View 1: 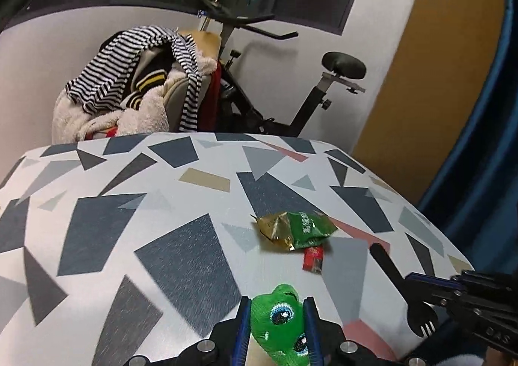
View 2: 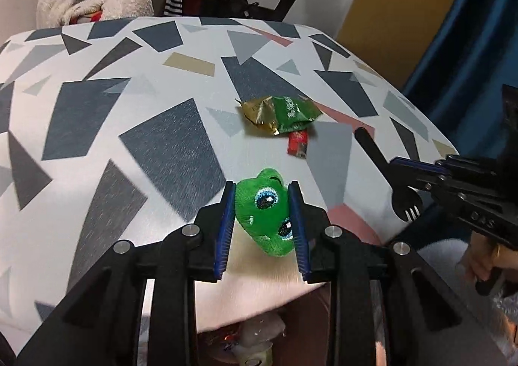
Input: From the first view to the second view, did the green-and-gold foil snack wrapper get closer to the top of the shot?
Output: Yes.
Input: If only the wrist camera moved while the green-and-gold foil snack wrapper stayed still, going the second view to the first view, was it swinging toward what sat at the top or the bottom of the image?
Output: The top.
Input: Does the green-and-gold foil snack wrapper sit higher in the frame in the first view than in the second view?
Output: No.
